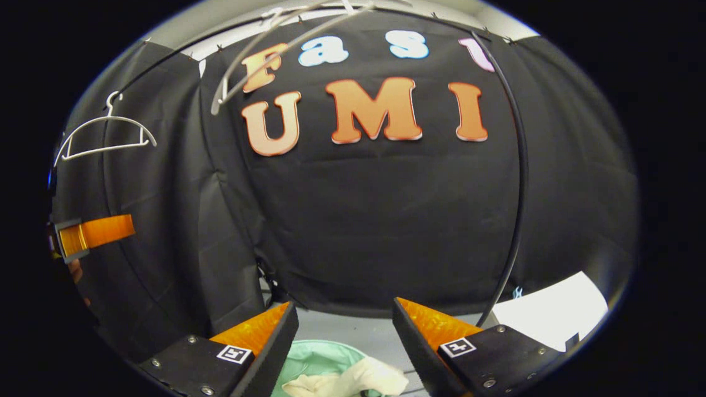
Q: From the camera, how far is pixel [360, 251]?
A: That's 991 mm.
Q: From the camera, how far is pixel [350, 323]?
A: That's 998 mm.
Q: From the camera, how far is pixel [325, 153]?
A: That's 880 mm.
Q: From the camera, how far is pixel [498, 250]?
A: That's 867 mm.
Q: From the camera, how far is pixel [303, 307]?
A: That's 1119 mm.
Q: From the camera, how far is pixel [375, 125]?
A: That's 816 mm.
